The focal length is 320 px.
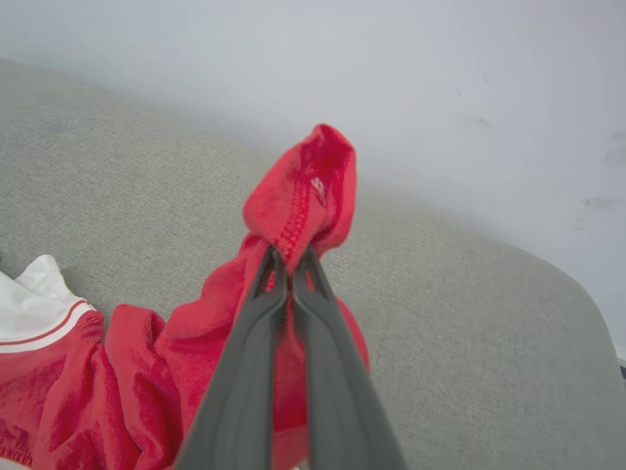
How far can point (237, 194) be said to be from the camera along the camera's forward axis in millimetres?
360

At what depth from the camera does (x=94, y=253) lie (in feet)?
0.901

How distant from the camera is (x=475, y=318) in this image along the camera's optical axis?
33.0 cm

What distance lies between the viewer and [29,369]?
19.6 centimetres

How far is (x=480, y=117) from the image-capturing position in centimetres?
45.5

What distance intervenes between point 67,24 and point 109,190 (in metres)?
0.486

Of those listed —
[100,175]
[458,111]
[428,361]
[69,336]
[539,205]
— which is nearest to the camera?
[69,336]

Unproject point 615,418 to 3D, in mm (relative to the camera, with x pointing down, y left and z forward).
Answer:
(173, -286, 307)

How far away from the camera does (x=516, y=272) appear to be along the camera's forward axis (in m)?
0.392

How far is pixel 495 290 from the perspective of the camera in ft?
1.184

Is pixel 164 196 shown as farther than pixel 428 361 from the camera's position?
Yes

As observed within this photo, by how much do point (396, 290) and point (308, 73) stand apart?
0.352 meters

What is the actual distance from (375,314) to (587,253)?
1.528 ft

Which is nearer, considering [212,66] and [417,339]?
[417,339]

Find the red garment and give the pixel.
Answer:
[66, 391]

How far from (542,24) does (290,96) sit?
1.093 ft

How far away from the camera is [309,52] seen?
462mm

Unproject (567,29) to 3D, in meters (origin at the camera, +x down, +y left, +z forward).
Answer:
(-0.229, -0.285, 0.361)
